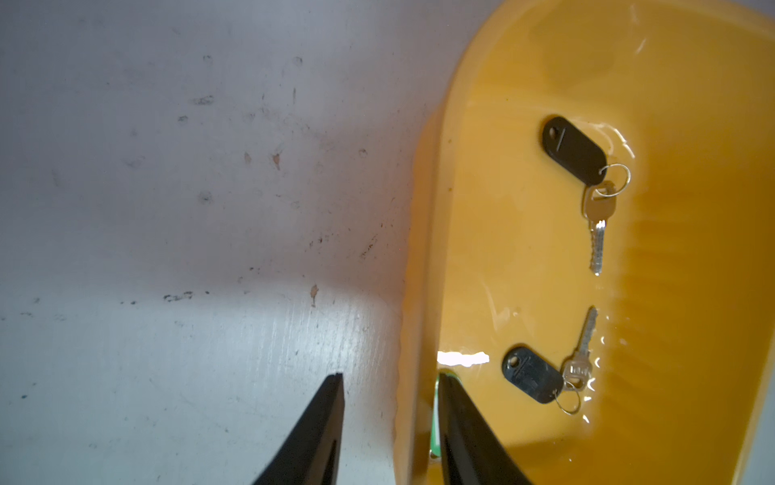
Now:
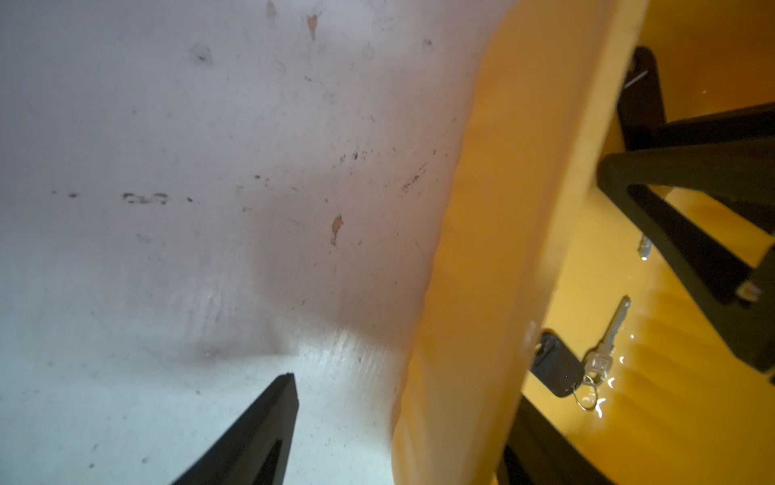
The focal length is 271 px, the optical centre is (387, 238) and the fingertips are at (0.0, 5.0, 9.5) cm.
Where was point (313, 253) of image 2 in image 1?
[299, 315]
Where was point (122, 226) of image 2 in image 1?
[164, 317]
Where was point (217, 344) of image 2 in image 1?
[236, 392]
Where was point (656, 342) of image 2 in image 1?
[625, 345]
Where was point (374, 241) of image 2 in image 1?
[344, 298]
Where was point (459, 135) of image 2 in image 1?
[401, 209]
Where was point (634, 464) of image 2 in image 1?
[623, 459]
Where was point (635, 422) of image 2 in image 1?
[620, 422]
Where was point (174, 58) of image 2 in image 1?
[187, 203]
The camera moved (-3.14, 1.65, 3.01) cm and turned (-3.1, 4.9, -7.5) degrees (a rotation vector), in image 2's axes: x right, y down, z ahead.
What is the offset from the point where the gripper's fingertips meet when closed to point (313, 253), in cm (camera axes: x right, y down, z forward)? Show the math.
Same point in image 1: (299, 315)
Lens distortion: small
Without the rotation = (299, 315) rotated by (3.1, -4.9, 7.5) degrees = (265, 288)
Shift in x = 265 - 313 = -48 px
Pixels from centre = 265 - 387 = -122 px
Depth = (focal length · move right - pixels from centre · move ahead) / shift = (271 · (-3.14) - (-122) · 3.01) / (-48) = (-850.94 - (-367.22)) / (-48) = -483.72 / (-48) = 10.1 cm
Right of the camera = (x - centre x) · depth / focal length = (313 - 387) · 10.1 / 271 = -2.8 cm
Down from the camera = (y - centre y) · depth / focal length = (253 - 238) · 10.1 / 271 = 0.6 cm
Offset = (right, down, depth) - fingertips = (-2.8, 0.6, 10.1) - (0.0, 5.0, 9.5) = (-2.8, -4.4, 0.6) cm
Is that point where the fingertips would close? no
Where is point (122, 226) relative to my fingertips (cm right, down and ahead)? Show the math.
Same point in image 1: (164, 317)
Lens distortion: small, but non-square pixels can throw off triangulation
Depth ≈ 8.5 cm
Right of the camera = (x - centre x) · depth / focal length = (122 - 387) · 8.5 / 271 = -8.3 cm
Down from the camera = (y - centre y) · depth / focal length = (226 - 238) · 8.5 / 271 = -0.4 cm
Offset = (right, down, depth) - fingertips = (-8.3, -0.4, 8.5) - (0.0, 5.0, 9.5) = (-8.3, -5.4, -1.0) cm
Is that point where the fingertips would close? no
